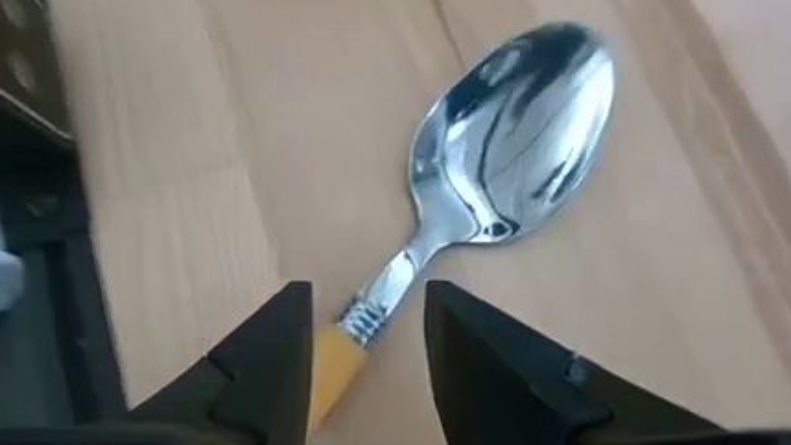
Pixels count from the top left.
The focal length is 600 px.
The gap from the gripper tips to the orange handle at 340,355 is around 3.9 centimeters.
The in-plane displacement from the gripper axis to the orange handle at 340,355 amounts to 0.4 centimeters to the left and 3.0 centimeters down.
